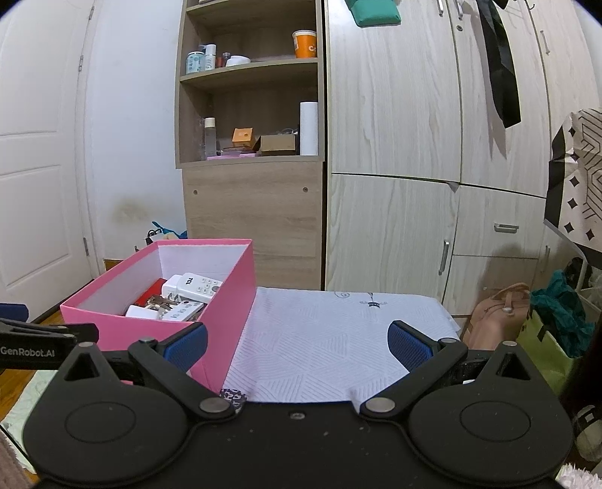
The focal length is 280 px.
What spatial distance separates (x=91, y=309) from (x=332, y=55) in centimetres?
79.4

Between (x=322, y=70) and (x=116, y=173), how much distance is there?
3.904ft

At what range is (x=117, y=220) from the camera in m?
1.32

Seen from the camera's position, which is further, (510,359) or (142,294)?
(142,294)

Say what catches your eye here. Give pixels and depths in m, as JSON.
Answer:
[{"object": "white TCL remote", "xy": [198, 285], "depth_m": 0.446}, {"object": "white patterned cloth", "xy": [331, 346], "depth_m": 0.379}, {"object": "pink box", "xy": [113, 320], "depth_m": 0.235}]

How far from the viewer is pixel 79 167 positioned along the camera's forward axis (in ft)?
3.71

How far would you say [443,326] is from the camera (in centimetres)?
40.1

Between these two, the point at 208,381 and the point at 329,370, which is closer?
the point at 208,381

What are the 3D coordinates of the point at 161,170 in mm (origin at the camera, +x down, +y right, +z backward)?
(-438, -662, -1203)

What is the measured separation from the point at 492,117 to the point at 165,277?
37.74 inches

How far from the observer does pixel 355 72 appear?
61.7cm

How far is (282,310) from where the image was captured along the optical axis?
0.47 m

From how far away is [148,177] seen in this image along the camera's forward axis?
1.22 m

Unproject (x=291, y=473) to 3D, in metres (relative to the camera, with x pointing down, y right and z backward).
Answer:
(0.037, -0.001, -0.038)

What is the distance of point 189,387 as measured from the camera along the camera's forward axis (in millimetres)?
62

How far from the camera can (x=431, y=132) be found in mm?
644

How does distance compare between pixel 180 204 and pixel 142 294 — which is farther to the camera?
pixel 180 204

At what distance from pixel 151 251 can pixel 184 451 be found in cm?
52.2
